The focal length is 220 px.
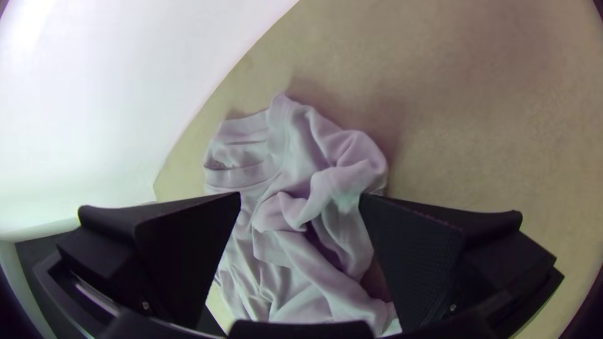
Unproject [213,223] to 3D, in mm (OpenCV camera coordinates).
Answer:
(-36, 33, 80)

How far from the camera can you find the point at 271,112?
0.184 meters

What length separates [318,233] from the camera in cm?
14.8

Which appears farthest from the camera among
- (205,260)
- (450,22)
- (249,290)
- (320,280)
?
(249,290)

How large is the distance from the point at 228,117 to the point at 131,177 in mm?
438

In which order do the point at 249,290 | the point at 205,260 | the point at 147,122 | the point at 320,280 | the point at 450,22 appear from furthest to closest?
the point at 147,122 > the point at 249,290 > the point at 320,280 > the point at 450,22 > the point at 205,260

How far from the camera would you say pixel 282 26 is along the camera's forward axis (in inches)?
6.98

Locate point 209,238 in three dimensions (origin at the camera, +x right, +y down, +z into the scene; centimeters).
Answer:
(-3.7, 3.9, 7.6)

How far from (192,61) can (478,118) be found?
269 mm

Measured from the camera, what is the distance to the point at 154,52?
0.170 meters

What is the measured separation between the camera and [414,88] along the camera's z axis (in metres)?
0.121

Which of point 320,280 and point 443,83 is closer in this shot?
point 443,83

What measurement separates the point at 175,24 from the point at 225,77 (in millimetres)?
95

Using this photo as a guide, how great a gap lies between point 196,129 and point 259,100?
15.2 cm

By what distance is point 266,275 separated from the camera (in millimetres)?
207

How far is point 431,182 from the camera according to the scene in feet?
0.399

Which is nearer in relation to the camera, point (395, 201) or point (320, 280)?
point (395, 201)

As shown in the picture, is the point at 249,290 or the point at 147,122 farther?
the point at 147,122

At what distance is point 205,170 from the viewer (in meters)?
0.230

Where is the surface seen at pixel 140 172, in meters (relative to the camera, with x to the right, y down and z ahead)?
(-0.413, 0.075, 0.442)

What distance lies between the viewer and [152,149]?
371 mm

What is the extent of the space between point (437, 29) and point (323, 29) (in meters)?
0.088
